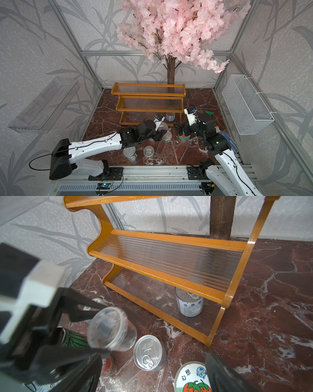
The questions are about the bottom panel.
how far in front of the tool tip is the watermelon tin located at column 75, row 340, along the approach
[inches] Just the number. 6.8
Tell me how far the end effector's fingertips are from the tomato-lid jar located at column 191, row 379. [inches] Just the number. 6.1
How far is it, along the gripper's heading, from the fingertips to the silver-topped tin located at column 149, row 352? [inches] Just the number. 4.8
